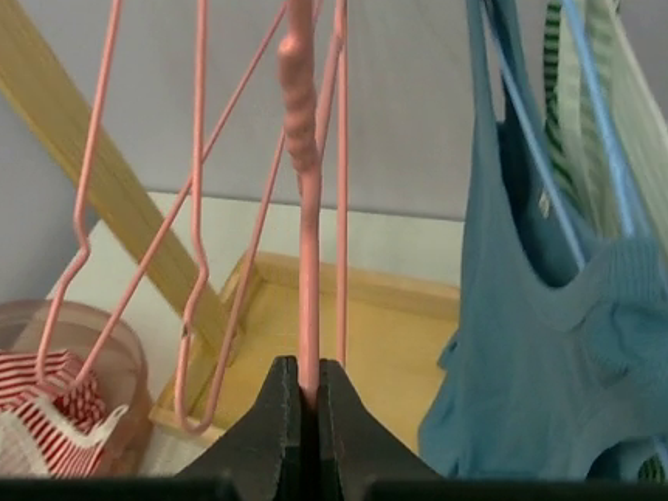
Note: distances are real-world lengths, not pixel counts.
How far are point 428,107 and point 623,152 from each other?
1.176 feet

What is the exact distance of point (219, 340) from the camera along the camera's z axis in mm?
685

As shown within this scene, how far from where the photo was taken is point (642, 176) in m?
0.286

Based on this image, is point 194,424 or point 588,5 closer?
point 588,5

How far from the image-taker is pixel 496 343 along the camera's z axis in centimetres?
42.1

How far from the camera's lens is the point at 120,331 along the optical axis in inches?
26.09

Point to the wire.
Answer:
(303, 146)

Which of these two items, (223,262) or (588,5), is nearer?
(588,5)

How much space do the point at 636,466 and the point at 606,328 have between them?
0.106 metres

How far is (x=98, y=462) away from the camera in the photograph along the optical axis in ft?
1.878

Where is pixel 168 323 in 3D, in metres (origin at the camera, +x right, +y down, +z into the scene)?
(-0.218, 0.096, 0.786)

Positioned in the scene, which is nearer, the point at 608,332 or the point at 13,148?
the point at 608,332

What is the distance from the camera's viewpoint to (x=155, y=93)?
77.5cm

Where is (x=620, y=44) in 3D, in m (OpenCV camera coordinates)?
(0.131, -0.094, 0.286)

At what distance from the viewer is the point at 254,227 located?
791mm

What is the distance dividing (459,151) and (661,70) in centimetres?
21.0

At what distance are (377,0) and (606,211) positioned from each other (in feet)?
1.060

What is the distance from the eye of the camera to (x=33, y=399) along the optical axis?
0.629 m
